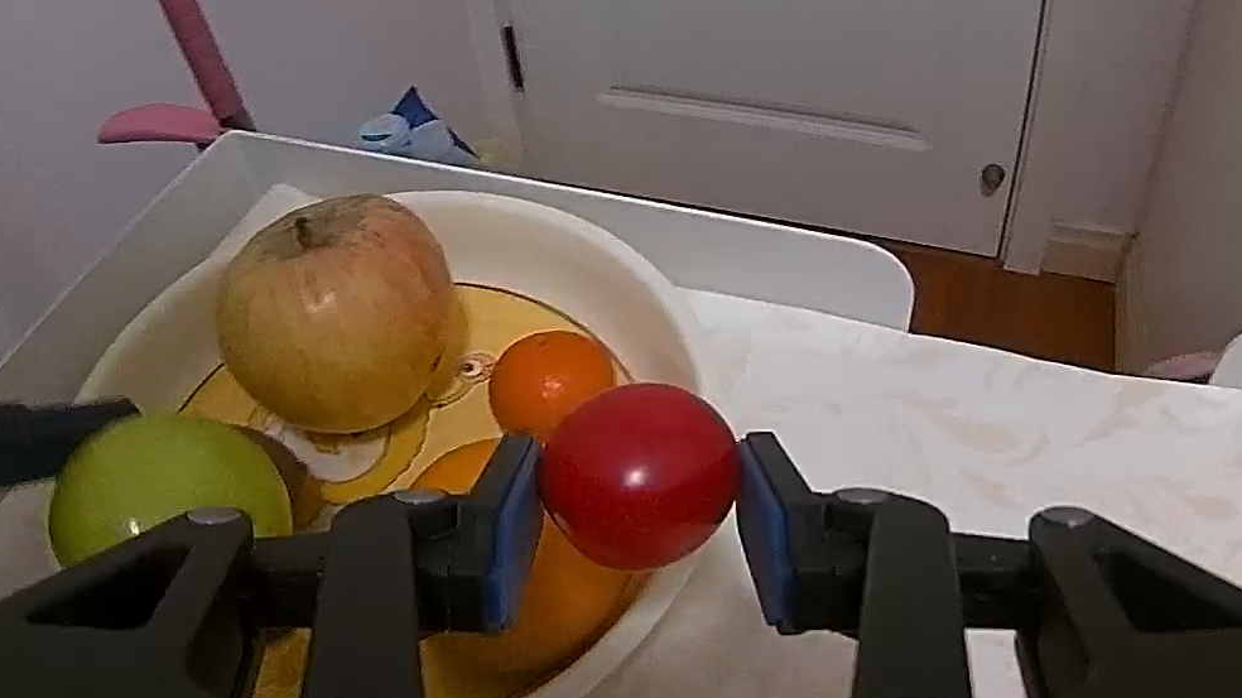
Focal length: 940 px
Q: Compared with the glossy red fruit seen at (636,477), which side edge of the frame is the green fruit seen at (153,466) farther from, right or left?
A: Right
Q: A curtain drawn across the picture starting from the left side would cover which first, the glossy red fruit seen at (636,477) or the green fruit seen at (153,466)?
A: The green fruit
